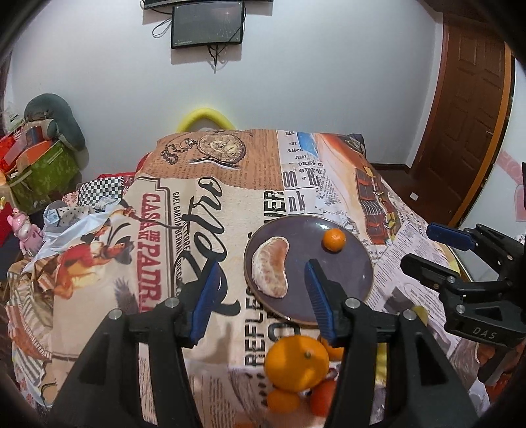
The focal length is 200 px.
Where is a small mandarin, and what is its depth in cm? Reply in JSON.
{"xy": [334, 240], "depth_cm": 29.7}
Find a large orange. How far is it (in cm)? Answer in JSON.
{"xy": [296, 362], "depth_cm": 14.7}
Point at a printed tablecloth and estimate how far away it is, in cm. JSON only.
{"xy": [164, 230], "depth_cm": 31.1}
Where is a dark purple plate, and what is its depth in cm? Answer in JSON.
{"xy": [348, 280], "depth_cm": 26.8}
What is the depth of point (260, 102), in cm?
115.1
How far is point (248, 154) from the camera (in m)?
0.503
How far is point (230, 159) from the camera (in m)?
0.477
